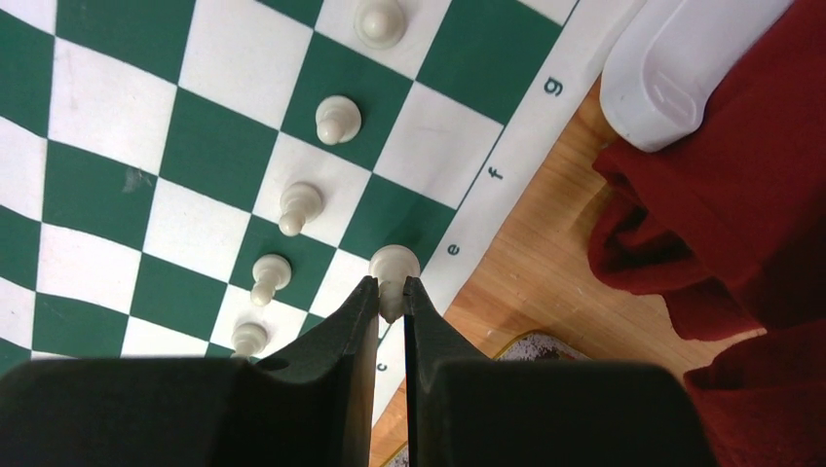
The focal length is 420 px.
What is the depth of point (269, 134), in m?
0.153
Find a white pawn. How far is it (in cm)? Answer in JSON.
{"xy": [271, 268], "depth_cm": 17.2}
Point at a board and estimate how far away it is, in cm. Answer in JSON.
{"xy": [165, 92], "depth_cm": 14.5}
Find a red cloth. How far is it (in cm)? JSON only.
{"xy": [709, 235], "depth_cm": 11.6}
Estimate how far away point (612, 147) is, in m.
0.147
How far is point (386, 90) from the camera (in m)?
0.147
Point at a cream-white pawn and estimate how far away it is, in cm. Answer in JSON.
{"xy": [302, 204], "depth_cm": 15.7}
